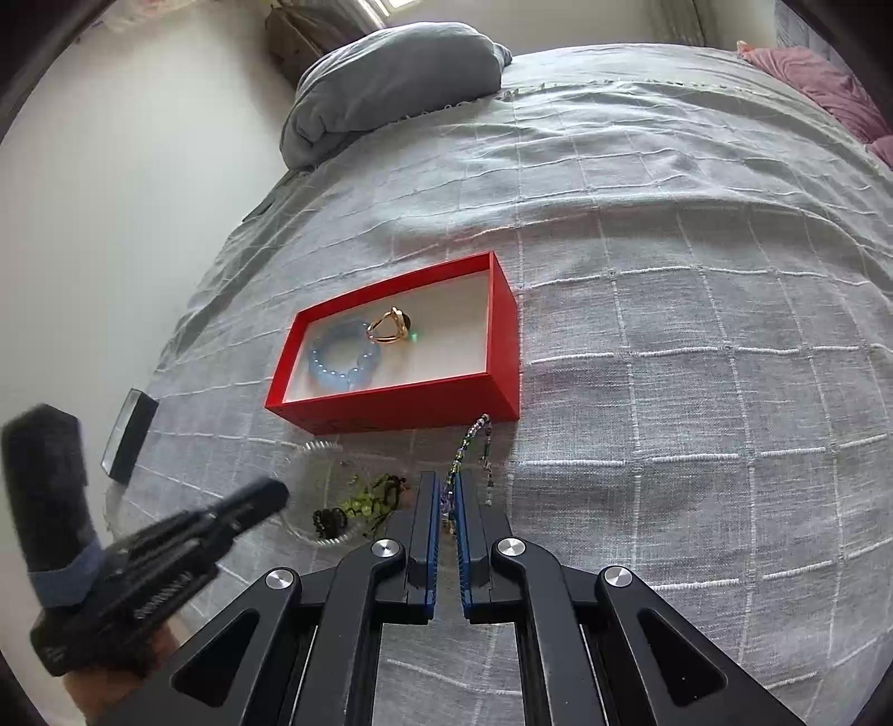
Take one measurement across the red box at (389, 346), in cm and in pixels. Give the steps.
True span ~ 10.7 cm
Edge pixels: (385, 280), (396, 429)
Span in the image = sqrt((396 - 385)**2 + (429 - 280)**2) = 149 px
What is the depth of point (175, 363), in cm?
52.2
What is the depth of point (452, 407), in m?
0.198
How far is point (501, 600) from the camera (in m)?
0.066
